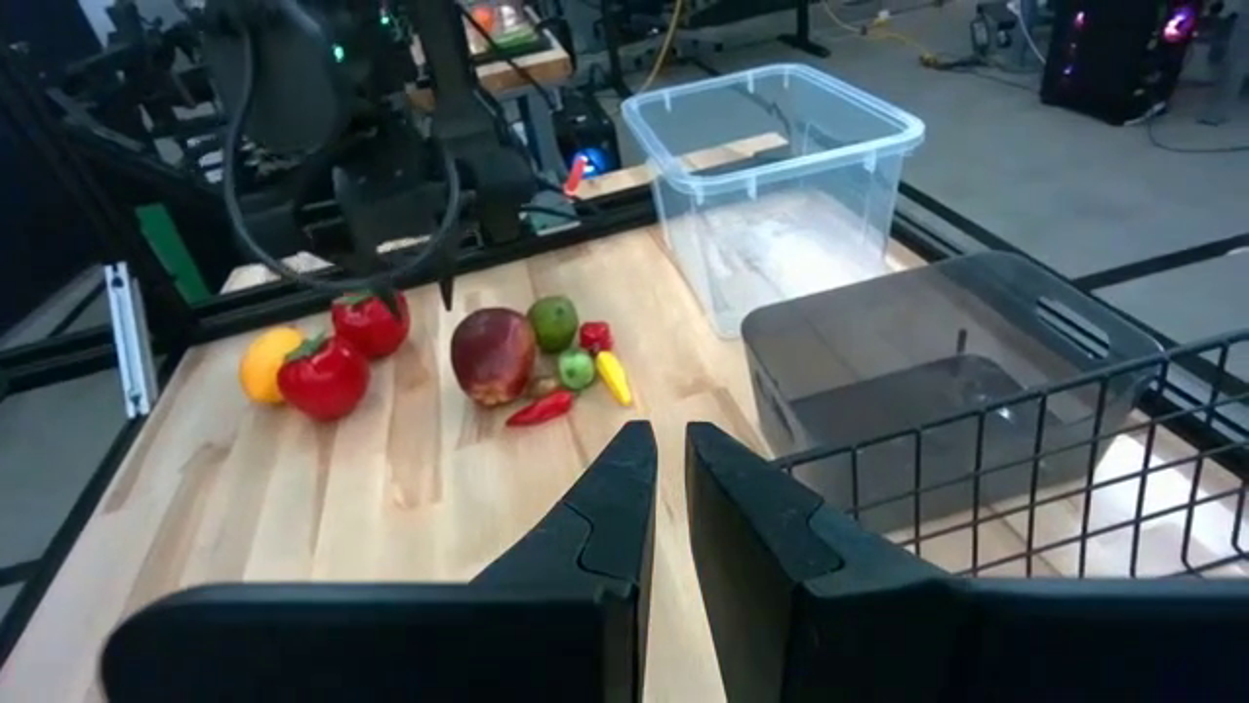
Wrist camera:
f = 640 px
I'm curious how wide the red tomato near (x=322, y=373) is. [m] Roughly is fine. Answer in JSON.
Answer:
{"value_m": 0.06}
